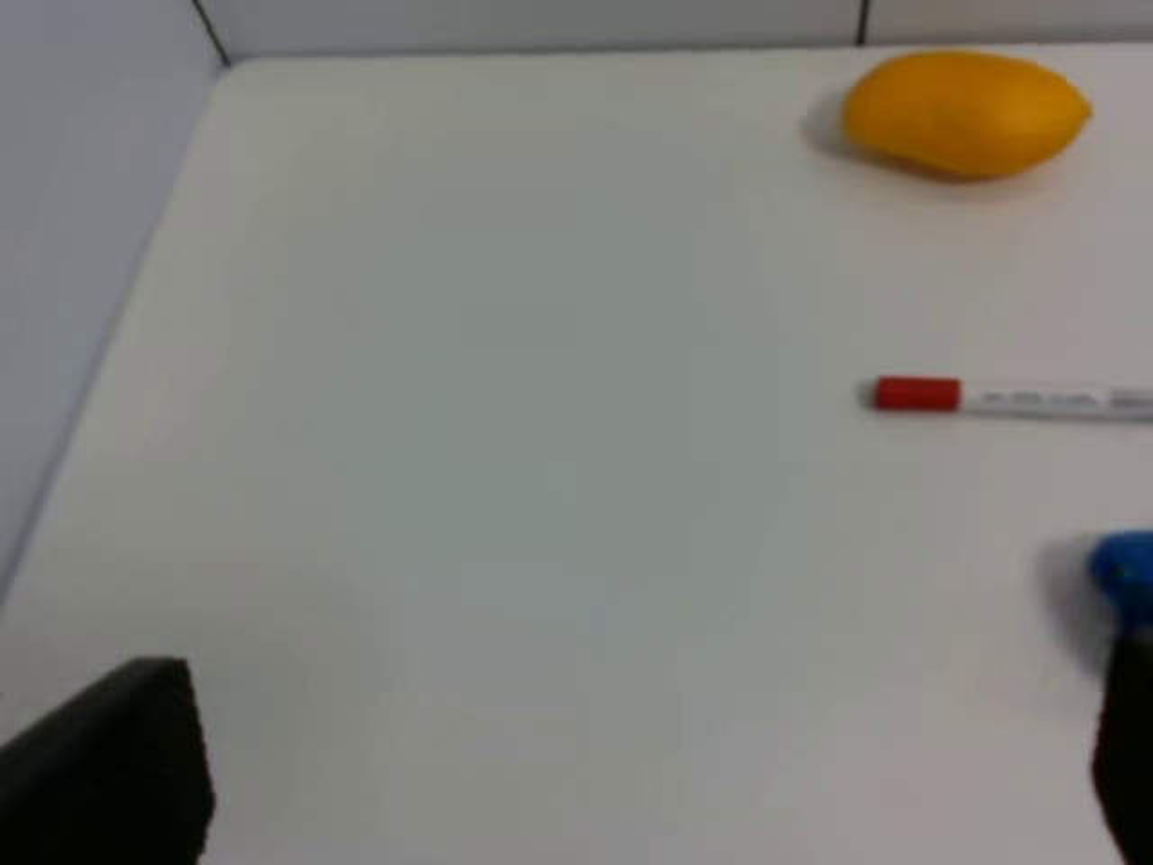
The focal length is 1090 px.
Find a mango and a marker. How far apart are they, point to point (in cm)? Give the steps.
Mango: pixel (966, 110), depth ≈ 54.7 cm
Marker: pixel (1009, 395), depth ≈ 51.1 cm
Gap across the image ≈ 14.3 cm
Depth gap = 54.7 - 51.1 = 3.6 cm
Distance = √(gap across the image² + depth gap²) = √(14.3² + 3.6²) = 14.7 cm
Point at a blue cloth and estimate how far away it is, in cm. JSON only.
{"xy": [1126, 568], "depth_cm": 44.8}
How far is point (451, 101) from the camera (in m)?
0.650
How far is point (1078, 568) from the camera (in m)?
0.469
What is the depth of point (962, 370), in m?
0.528
